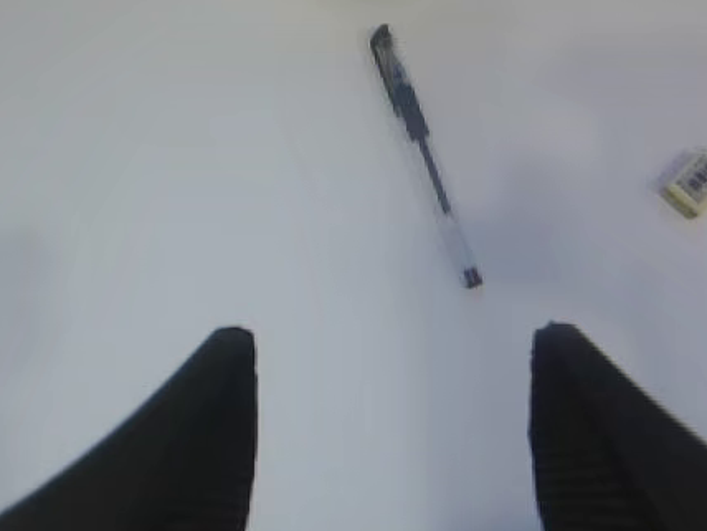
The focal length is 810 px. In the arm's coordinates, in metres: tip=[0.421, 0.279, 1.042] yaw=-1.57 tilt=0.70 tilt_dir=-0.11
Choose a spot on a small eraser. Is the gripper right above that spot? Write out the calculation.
Small eraser: pixel (694, 181)
Where the gripper would land: (328, 425)
Gap right in the picture ≈ 0.185 m
Gap up in the picture ≈ 0.124 m
Picture right, in the arm's axes = (cos(yaw), sin(yaw)) = (cos(-1.57), sin(-1.57)) = (0.001, -1.000)
Picture up, in the arm's axes = (-sin(yaw), cos(yaw)) = (1.000, 0.001)
Move = gap right × picture right + gap up × picture up = 0.185 × (0.001, -1.000) + 0.124 × (1.000, 0.001) = (0.124, -0.185) m
Target = tip + move = (0.421, 0.279) + (0.124, -0.185) = (0.545, 0.094) m
Length of the move = √(0.124² + (-0.185)²) = 0.223 m
Lined up (within 0.02 m)? 0.223 ≥ 0.02, so no
